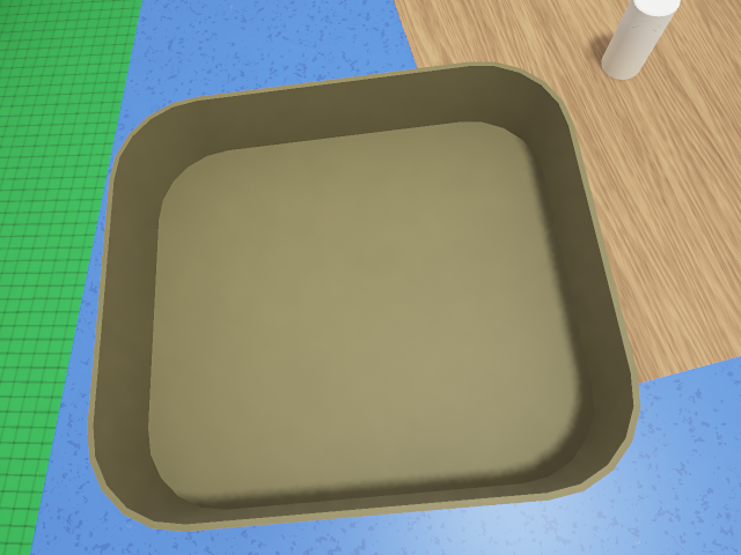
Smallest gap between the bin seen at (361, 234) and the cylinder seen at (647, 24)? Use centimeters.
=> 7
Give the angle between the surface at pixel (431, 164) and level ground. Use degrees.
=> 0
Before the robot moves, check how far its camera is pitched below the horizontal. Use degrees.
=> 71
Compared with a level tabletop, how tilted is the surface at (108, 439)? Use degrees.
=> 90
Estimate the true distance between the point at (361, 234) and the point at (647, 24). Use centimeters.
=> 20
